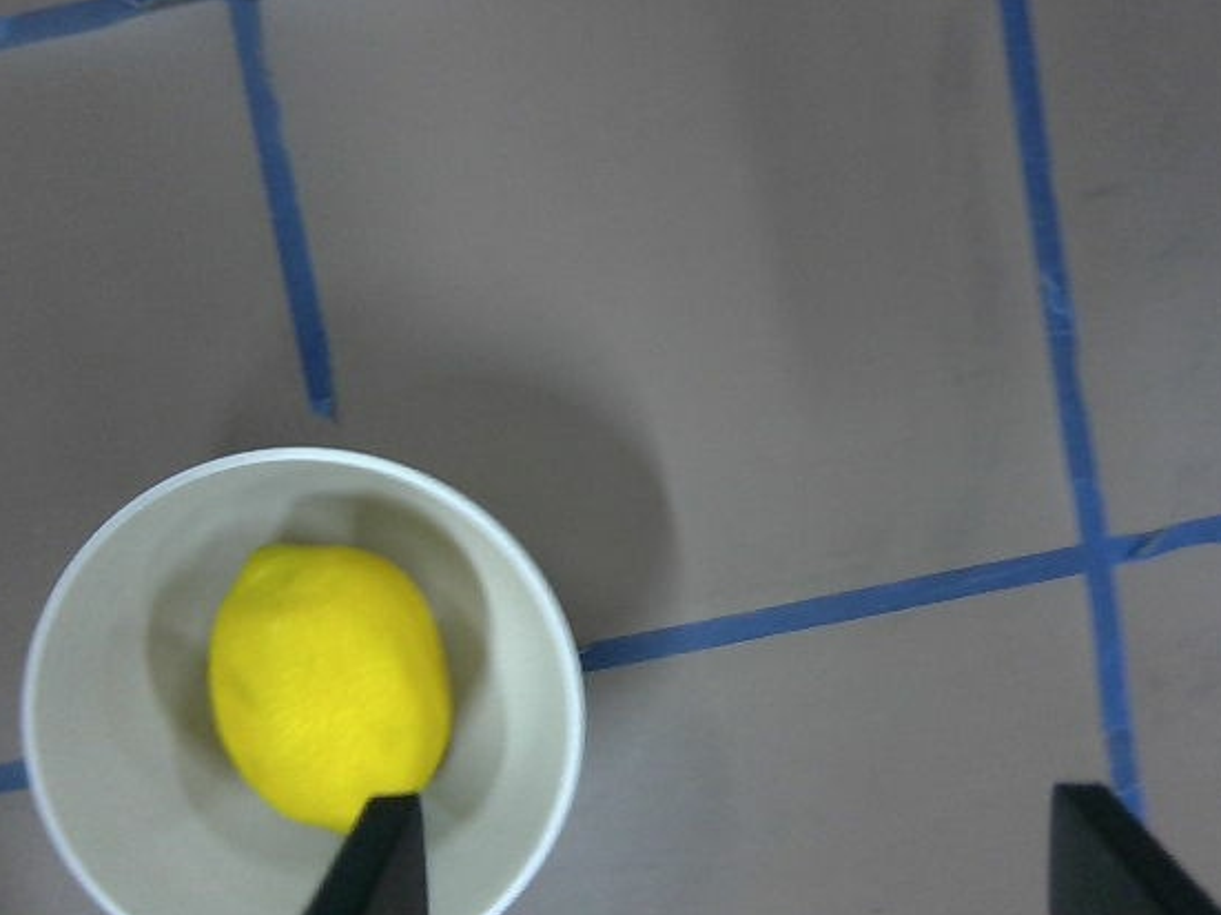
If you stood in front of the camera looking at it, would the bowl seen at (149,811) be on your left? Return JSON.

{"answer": "no"}

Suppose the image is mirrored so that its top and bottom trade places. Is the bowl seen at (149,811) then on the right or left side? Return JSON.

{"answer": "left"}

